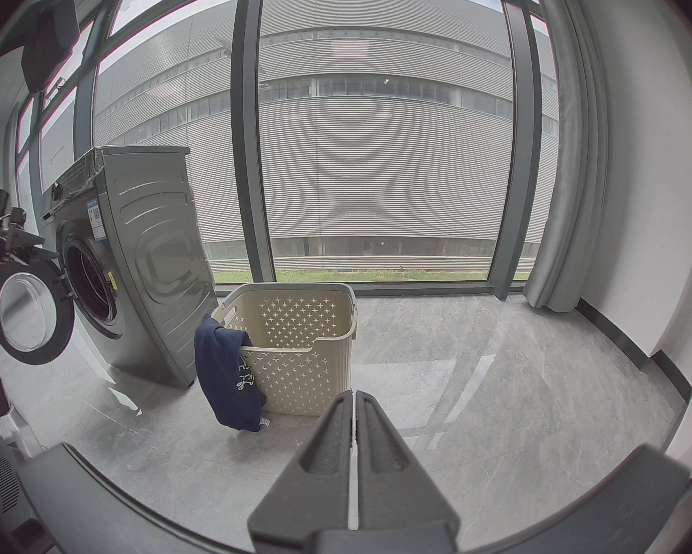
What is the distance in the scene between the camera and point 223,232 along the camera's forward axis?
1.17 metres

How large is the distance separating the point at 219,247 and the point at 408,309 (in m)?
1.20

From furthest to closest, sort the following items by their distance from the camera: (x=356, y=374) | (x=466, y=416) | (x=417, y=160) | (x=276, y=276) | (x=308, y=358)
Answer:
(x=276, y=276), (x=417, y=160), (x=356, y=374), (x=466, y=416), (x=308, y=358)

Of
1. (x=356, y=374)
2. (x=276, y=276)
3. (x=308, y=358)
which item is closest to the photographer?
(x=308, y=358)

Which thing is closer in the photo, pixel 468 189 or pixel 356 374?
pixel 356 374

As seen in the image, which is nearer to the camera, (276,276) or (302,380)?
(302,380)

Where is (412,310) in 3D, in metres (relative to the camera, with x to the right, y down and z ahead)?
(0.362, 0.185, 1.114)

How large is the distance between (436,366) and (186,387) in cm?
97.6

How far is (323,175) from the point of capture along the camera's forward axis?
104.1cm

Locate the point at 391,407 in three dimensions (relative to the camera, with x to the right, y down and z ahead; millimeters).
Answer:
(149, 428, 613)

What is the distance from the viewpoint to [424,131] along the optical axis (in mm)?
930

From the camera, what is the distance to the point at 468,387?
0.65m

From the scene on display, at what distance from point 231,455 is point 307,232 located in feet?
3.50

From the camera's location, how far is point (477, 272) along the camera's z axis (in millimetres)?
1291

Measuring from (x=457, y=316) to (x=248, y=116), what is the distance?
1466 mm

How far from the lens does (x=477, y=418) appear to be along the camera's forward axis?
53.3 centimetres

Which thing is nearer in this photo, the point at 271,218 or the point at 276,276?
the point at 271,218

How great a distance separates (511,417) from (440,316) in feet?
2.01

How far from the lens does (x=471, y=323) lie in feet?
3.25

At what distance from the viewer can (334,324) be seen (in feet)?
2.29

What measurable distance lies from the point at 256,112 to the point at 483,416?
1.62m

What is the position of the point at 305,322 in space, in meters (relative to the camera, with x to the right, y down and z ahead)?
(-0.141, 0.156, 0.706)

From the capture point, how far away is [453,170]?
3.329ft
